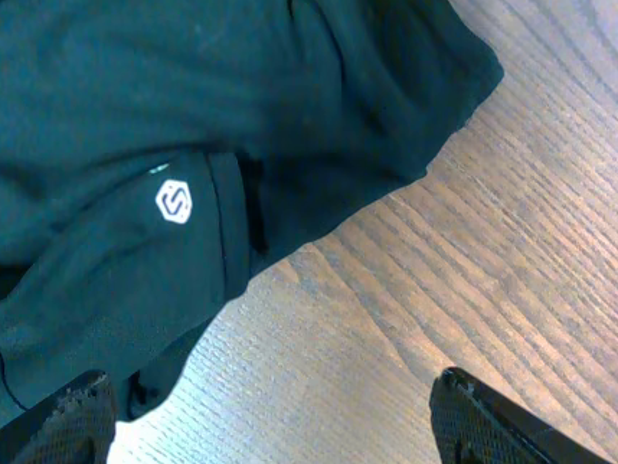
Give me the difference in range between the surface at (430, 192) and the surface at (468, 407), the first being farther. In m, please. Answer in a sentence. With the surface at (468, 407) set to zero depth, the surface at (430, 192) sits at 0.179 m.
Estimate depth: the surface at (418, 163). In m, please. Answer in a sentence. From the viewpoint of this photo, the surface at (418, 163) is 0.248 m away.
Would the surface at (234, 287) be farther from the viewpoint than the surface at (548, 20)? no
